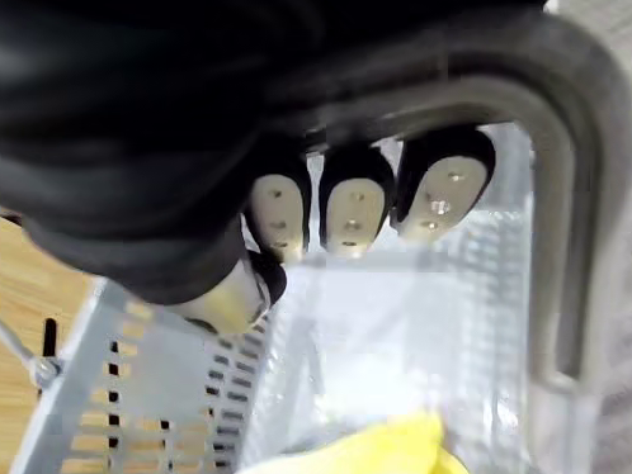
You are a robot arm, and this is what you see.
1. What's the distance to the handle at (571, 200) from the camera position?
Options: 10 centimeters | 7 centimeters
7 centimeters
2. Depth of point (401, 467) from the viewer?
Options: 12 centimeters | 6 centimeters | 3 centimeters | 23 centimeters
23 centimeters
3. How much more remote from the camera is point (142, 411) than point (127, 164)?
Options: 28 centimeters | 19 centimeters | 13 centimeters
19 centimeters
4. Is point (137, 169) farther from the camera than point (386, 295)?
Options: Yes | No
No
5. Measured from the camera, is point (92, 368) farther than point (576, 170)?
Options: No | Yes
Yes
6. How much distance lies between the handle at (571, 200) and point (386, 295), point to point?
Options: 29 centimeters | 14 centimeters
29 centimeters
